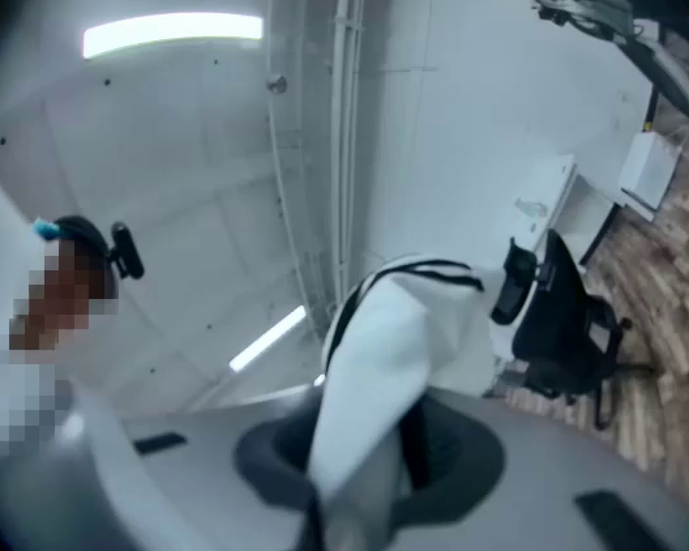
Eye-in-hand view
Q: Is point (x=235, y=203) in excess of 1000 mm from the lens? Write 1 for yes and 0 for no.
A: 1
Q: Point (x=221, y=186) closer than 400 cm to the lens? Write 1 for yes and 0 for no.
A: 1
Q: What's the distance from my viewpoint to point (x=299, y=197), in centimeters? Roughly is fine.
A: Depth: 310 cm.
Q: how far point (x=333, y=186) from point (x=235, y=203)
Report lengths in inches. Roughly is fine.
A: Best guess: 52 in.
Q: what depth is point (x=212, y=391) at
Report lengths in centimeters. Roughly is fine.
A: The depth is 278 cm.
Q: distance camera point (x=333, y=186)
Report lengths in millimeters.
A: It's 2183 mm away.
